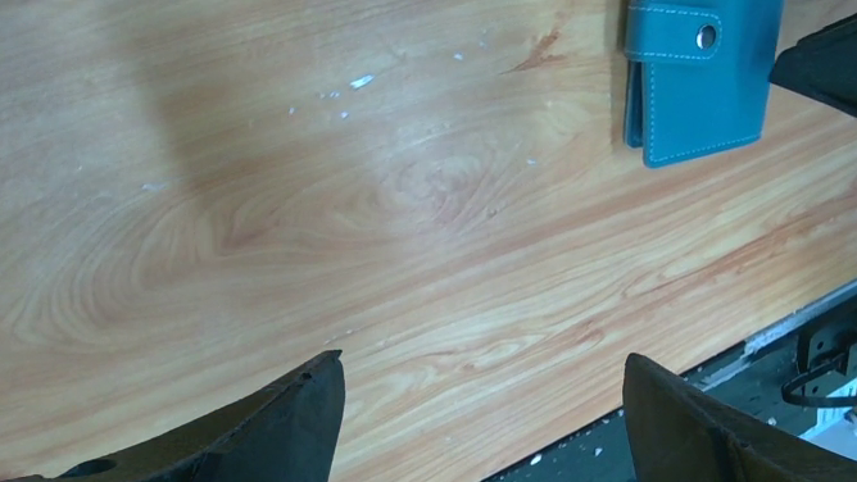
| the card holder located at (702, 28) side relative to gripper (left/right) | Right |
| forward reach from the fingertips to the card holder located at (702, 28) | 14.8 cm |
